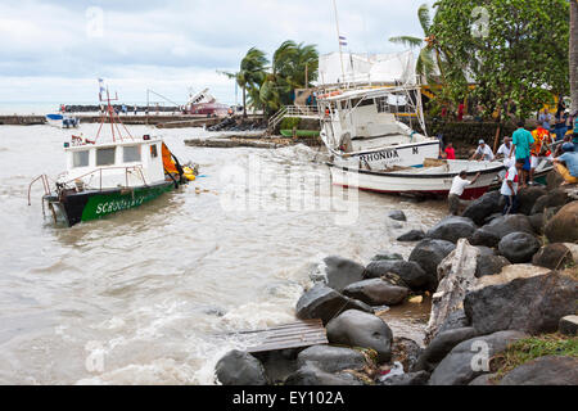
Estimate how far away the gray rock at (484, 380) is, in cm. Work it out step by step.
Opposite edges: (469, 383), (497, 381)
True span ≈ 24.9 cm
Span in pixels = sqrt((497 - 469)^2 + (383 - 381)^2) = 28 px
Focal length ≈ 500 px
Depth = focal length * true span / span in pixels = 500 * 24.9 / 28 = 444.6 cm
